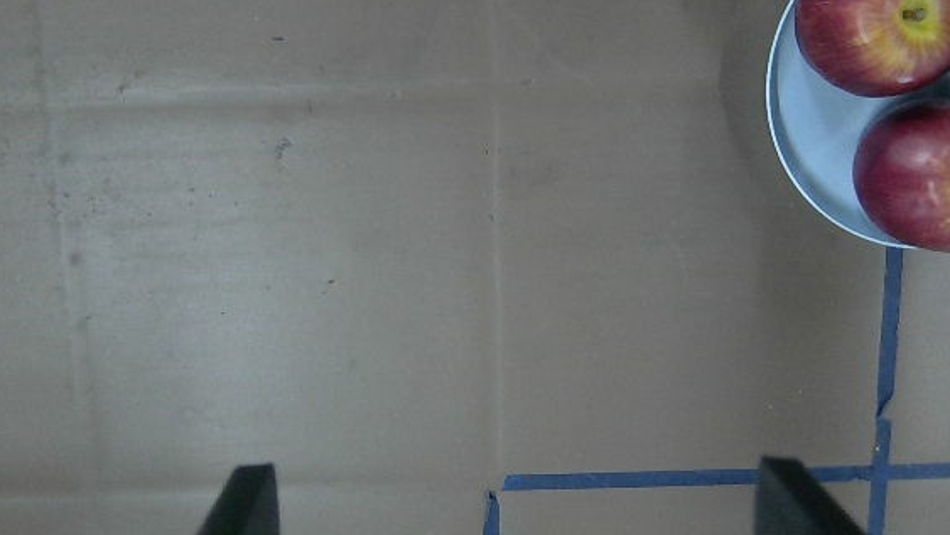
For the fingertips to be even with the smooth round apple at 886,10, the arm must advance 21.9 cm.
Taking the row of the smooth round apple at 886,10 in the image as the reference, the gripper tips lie below it.
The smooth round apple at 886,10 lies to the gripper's right.
